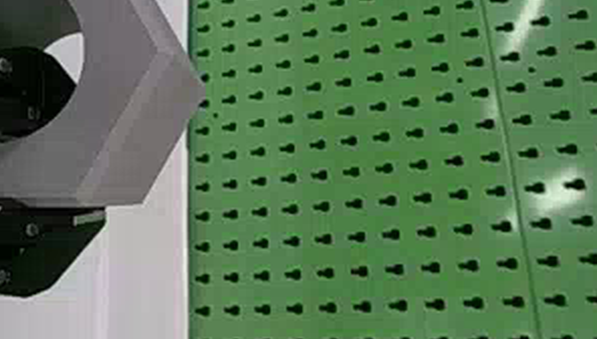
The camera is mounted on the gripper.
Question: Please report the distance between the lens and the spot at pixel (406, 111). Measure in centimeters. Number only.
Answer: 56.2

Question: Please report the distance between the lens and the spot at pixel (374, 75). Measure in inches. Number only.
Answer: 23.0

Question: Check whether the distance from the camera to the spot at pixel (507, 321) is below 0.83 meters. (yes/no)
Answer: yes

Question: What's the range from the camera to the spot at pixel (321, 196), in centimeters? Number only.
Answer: 56.5

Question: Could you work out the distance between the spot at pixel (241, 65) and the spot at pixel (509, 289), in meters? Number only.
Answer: 0.447

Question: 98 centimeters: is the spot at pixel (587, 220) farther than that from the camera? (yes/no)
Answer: no

